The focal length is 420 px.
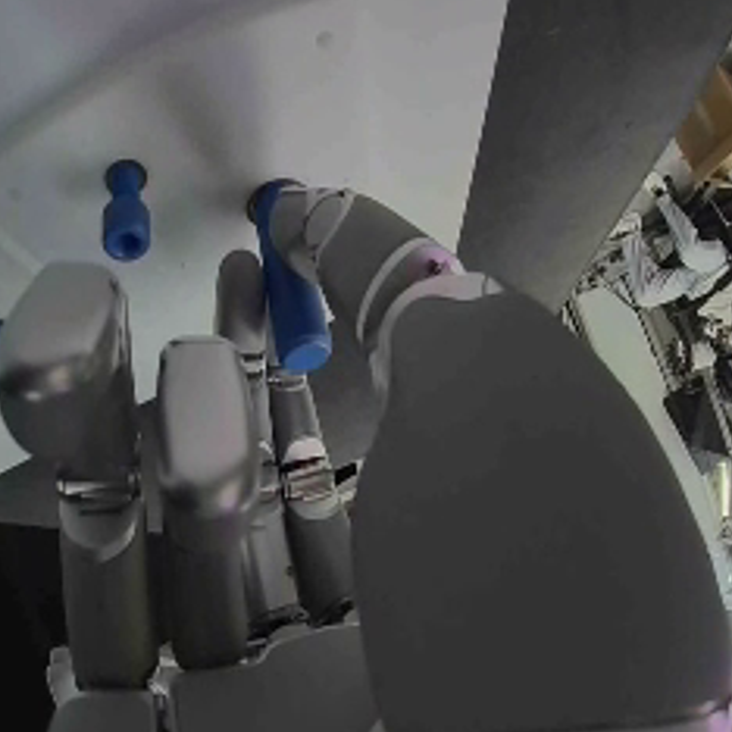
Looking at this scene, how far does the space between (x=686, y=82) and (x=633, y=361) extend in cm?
323.5

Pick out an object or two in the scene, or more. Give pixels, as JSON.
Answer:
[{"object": "peg", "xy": [286, 301]}]

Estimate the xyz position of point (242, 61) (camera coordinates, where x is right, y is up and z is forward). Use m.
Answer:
(-0.031, 0.061, 0.093)

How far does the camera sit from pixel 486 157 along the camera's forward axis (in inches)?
6.85

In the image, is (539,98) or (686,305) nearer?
(539,98)

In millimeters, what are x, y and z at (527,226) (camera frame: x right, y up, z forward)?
(97, 68, 238)

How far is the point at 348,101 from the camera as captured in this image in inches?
4.58

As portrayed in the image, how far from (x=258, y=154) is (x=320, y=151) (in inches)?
0.81

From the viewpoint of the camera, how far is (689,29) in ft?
0.427

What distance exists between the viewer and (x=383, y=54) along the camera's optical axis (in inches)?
4.35

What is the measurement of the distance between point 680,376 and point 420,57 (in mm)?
3143

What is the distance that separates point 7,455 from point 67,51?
23.9 cm

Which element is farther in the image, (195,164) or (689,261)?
(689,261)

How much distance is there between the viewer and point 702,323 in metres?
2.134

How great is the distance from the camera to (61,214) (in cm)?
10.4

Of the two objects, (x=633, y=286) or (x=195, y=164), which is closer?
(x=195, y=164)

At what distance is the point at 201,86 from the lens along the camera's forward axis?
0.307ft

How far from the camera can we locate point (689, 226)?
68.53 inches
